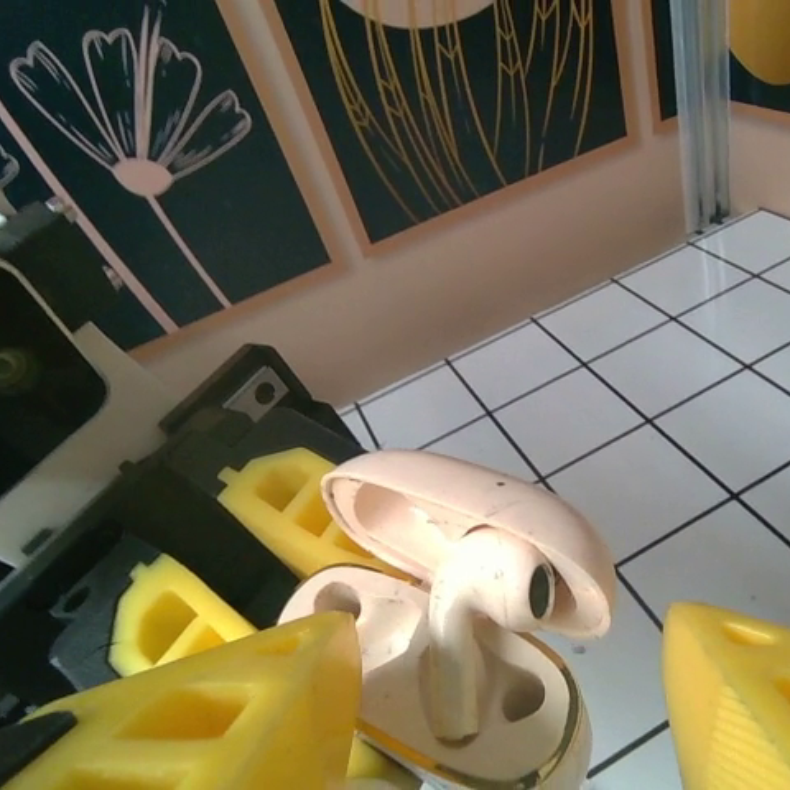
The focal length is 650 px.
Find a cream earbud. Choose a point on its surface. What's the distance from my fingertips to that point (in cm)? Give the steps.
Where the fingertips would meet: at (507, 641), depth ~ 9.3 cm
Cream earbud: at (496, 575), depth ~ 9.0 cm
Forward = object depth - fingertip depth = 9.0 - 9.3 = -0.3 cm
Right of the fingertips ~ -0.2 cm
Down from the fingertips ~ -1.0 cm
Distance = sqrt(forward**2 + right**2 + down**2) = sqrt((-0.3)**2 + (-0.2)**2 + (-1.0)**2) = 1.1 cm
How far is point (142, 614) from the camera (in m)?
0.120
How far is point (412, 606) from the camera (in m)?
0.103
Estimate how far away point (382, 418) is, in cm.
61.6
